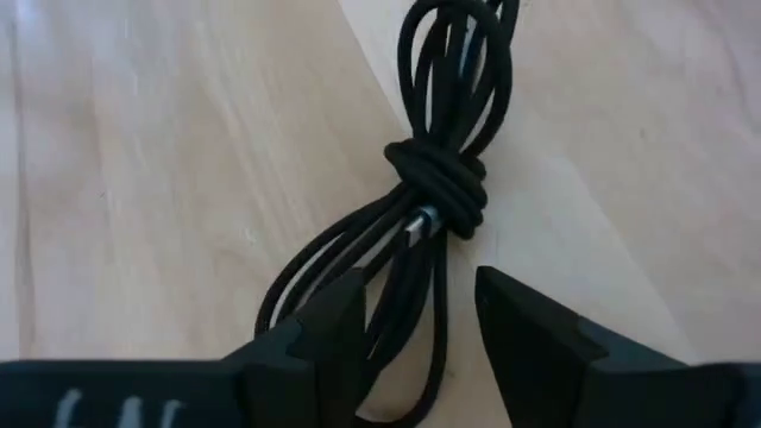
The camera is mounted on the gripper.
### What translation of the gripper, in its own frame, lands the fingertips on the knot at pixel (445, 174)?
Right: 0.3 inches / up: 1.1 inches / forward: 0.6 inches.

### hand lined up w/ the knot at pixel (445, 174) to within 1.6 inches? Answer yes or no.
Yes.

